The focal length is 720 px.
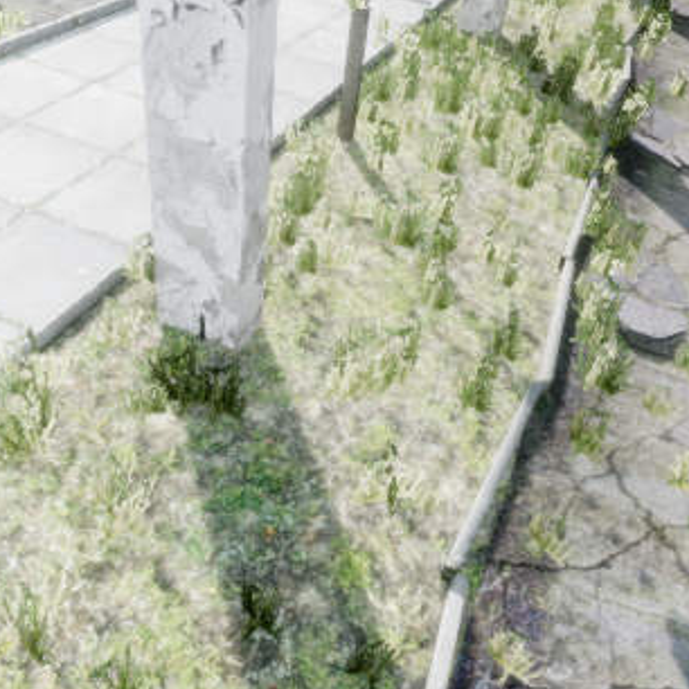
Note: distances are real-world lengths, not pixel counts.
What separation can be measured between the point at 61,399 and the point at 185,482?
0.94 meters

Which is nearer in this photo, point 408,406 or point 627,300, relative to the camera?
point 408,406

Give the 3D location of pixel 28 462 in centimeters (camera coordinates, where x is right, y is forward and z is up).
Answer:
(-164, 420, -58)

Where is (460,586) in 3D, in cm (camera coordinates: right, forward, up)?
(60, 371, -117)

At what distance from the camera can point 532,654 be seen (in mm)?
3651

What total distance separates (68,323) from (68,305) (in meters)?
0.12

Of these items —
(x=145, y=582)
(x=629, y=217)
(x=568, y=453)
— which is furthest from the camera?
(x=629, y=217)

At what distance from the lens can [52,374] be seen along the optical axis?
4.50 metres

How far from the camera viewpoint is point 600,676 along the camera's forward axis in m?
3.59

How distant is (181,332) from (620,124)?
5262 mm

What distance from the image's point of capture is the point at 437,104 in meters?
7.66

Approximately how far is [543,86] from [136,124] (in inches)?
189

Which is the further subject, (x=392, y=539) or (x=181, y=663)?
(x=392, y=539)

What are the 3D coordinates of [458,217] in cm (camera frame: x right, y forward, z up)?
(103, 627, 115)

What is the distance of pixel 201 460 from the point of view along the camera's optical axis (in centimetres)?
428

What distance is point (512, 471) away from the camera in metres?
4.39

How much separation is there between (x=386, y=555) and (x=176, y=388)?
1.45 m

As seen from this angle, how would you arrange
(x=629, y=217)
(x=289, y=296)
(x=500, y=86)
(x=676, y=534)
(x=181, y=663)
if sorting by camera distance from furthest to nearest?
1. (x=500, y=86)
2. (x=629, y=217)
3. (x=289, y=296)
4. (x=676, y=534)
5. (x=181, y=663)

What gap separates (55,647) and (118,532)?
0.56m

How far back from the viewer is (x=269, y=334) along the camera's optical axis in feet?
16.5

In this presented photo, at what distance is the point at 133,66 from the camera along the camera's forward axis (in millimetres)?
7663

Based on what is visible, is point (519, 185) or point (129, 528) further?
point (519, 185)

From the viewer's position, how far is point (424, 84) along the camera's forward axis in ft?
26.9
